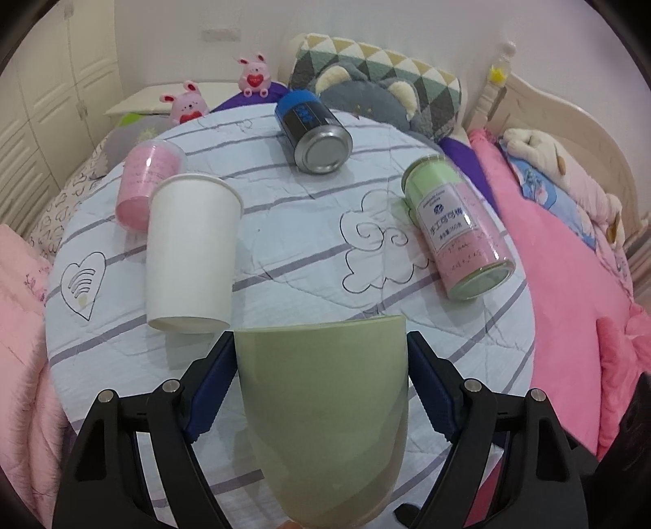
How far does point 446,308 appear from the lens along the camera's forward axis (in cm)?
19.2

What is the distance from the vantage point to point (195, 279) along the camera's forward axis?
122 mm

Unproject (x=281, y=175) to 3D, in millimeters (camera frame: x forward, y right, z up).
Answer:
(250, -40, 98)

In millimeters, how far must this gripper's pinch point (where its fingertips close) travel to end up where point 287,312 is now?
48

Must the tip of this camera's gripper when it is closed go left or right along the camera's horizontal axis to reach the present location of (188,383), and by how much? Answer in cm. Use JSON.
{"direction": "left", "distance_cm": 4.5}

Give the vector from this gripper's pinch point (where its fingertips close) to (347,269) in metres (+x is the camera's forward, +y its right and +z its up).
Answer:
(0.069, 0.023, 0.033)

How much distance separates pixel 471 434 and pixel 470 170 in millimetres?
804

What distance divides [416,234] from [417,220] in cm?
1.6

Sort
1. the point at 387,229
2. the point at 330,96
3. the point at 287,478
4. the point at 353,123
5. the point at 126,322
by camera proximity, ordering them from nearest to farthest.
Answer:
1. the point at 287,478
2. the point at 126,322
3. the point at 387,229
4. the point at 353,123
5. the point at 330,96

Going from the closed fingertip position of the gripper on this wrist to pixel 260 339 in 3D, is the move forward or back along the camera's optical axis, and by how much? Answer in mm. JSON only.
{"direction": "back", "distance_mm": 40}

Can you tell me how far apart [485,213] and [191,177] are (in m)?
0.224

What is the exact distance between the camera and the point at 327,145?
0.753 ft

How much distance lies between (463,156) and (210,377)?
2.905 ft

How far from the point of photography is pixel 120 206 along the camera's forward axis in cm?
14.8

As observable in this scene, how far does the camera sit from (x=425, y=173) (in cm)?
21.0

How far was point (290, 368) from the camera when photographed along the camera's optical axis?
0.277 ft

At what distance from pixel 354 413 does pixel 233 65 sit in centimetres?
147.7

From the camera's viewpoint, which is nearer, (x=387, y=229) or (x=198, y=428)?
(x=198, y=428)

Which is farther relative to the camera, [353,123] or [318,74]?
[318,74]

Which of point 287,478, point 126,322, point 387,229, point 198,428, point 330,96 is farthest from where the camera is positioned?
point 330,96

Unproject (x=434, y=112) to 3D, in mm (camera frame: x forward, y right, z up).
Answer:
(737, 432, 584)

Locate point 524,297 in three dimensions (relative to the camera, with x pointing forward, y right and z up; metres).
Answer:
(0.213, 0.232, -0.034)

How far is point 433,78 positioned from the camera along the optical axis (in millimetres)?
684

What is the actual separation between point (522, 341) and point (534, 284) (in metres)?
0.427

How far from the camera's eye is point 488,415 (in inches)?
2.11

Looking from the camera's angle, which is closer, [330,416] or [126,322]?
[330,416]

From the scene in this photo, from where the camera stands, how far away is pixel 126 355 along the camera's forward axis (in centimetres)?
13.1
